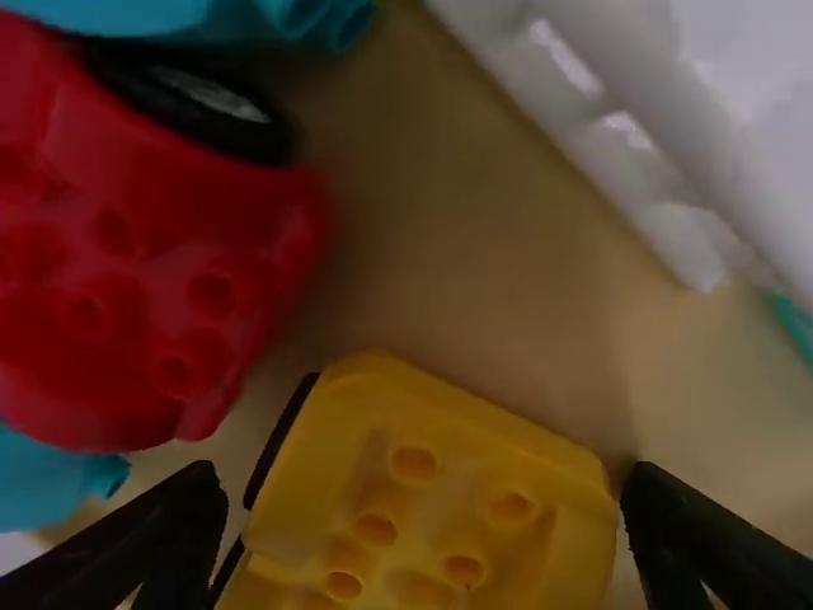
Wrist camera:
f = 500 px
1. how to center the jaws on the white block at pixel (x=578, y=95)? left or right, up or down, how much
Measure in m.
The planar move that aligns the end effector with the white block at pixel (x=578, y=95) is 0.024 m to the right and 0.069 m up.
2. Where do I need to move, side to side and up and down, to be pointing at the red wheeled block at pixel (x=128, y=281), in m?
For a straight-on approach to the red wheeled block at pixel (x=128, y=281), shift the end effector 0.047 m to the left and 0.042 m up.
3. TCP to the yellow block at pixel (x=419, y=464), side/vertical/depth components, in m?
The displacement from the fingertips to the yellow block at pixel (x=419, y=464) in the end-effector frame is 0.000 m to the left, 0.013 m up and 0.007 m back.
